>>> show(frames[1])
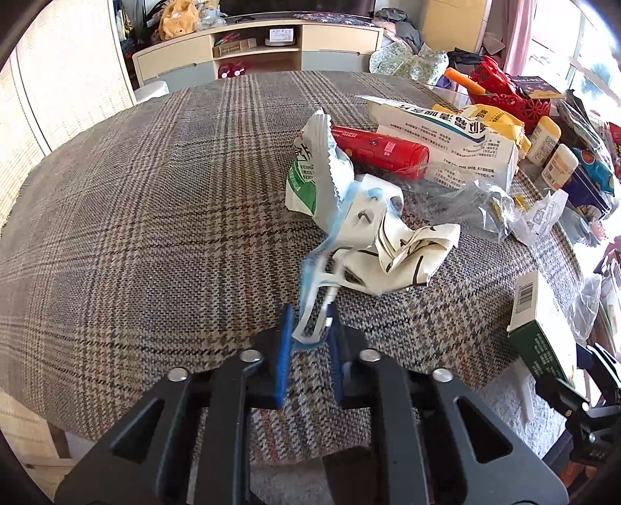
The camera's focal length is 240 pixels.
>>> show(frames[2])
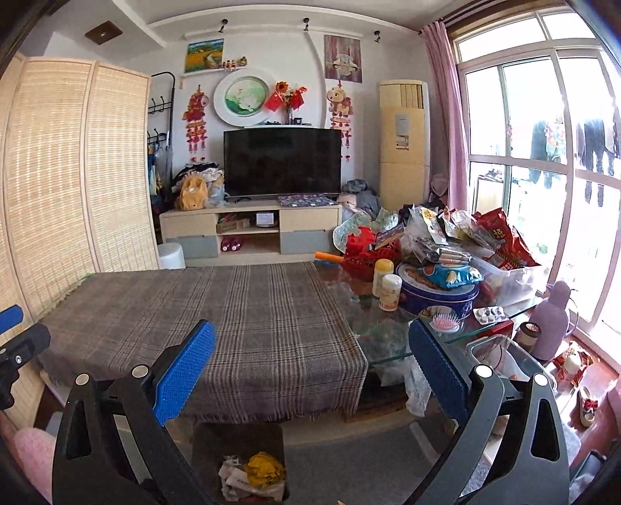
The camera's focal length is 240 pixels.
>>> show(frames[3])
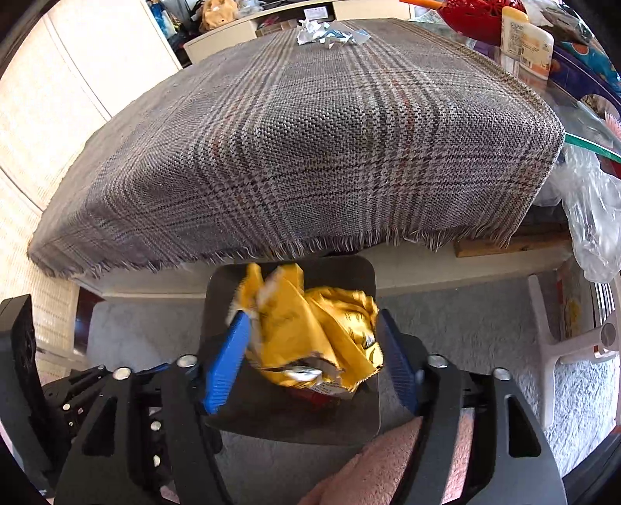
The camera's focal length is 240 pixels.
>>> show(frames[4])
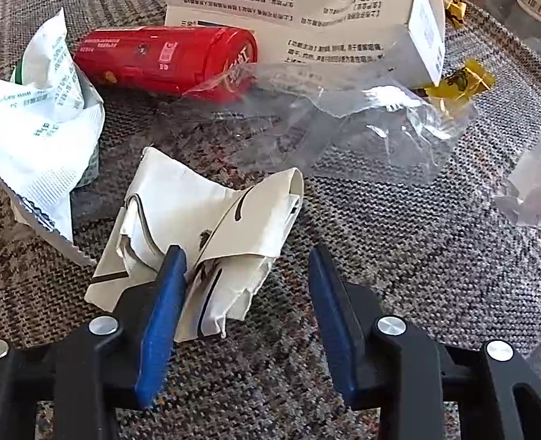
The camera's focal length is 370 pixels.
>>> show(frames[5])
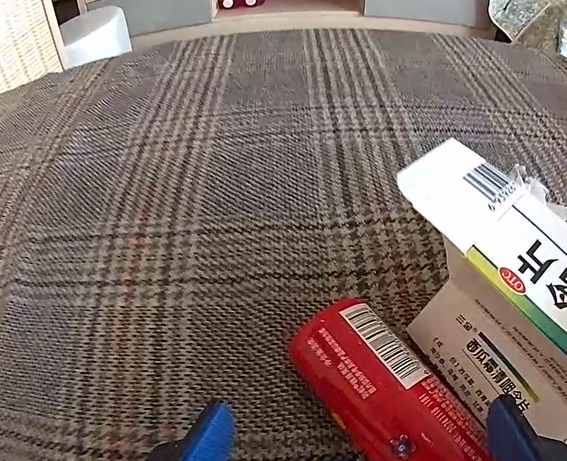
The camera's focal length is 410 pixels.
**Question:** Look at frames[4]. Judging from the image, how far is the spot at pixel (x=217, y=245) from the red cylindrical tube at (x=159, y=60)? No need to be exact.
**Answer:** ~3 in

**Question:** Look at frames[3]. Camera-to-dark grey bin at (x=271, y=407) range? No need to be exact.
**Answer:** ~8 in

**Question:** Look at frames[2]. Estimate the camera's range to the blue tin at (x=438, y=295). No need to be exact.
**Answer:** ~20 in

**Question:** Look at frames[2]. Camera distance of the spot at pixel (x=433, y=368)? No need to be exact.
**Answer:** ~3 in

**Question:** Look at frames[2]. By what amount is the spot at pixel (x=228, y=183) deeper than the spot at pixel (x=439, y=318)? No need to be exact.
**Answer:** ~60 in

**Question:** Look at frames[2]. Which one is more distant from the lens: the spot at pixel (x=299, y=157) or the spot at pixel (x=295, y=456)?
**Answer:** the spot at pixel (x=299, y=157)

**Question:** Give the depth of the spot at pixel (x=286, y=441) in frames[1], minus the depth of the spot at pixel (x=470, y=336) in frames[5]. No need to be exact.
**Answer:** -1 in

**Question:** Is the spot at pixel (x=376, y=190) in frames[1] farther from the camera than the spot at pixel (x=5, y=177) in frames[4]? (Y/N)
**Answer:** Y

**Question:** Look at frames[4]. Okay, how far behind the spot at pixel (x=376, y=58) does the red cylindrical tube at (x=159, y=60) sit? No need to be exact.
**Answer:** ~1 in

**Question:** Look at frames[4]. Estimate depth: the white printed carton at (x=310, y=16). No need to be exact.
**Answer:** ~5 in

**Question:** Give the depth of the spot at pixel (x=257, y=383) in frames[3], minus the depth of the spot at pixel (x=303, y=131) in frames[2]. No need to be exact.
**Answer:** -70 in

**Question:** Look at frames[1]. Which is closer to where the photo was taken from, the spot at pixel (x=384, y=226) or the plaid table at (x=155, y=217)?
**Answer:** the spot at pixel (x=384, y=226)

